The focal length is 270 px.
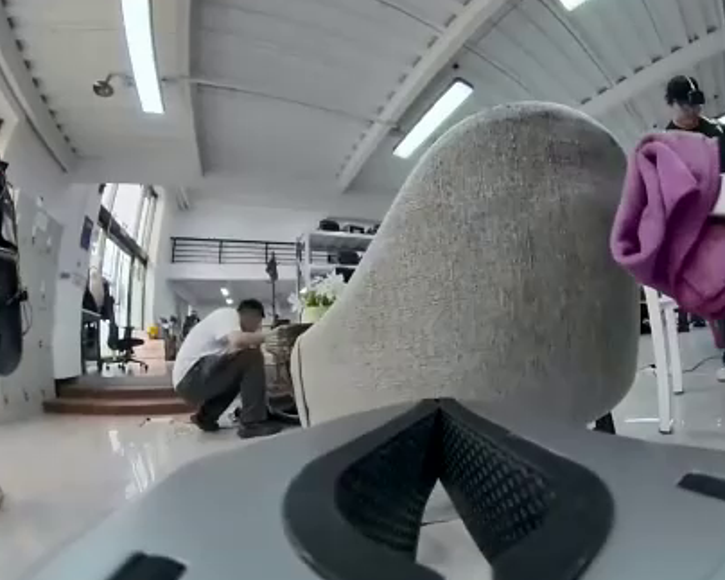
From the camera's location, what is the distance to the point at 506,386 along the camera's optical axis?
0.170m

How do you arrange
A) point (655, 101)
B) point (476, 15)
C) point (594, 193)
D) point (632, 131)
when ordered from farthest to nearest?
point (632, 131), point (655, 101), point (476, 15), point (594, 193)

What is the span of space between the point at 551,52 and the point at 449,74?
40.89 inches

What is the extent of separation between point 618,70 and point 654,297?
286.7 centimetres

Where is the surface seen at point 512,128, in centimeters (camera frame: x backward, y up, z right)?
(-15.5, 11.8, 10.3)

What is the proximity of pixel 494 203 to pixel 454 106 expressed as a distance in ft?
8.539

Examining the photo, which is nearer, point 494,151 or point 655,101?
point 494,151

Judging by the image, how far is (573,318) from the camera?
0.532 feet

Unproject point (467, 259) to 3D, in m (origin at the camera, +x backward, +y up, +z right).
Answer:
(-0.174, 0.020, 0.071)

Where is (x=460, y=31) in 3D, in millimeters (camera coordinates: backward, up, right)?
(-1469, 1986, 629)

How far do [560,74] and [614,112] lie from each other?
118.0cm

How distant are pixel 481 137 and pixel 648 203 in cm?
12.5

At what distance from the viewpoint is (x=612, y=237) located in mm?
133

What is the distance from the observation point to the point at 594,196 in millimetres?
154

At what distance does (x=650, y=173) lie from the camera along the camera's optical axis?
101 mm

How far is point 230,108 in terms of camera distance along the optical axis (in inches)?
99.10

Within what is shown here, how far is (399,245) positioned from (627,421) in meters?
1.582

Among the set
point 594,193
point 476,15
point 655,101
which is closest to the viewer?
point 594,193

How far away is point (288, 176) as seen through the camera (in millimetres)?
3916

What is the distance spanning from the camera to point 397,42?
177.9cm

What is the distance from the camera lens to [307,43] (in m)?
1.822

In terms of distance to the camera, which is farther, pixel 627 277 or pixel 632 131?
pixel 632 131
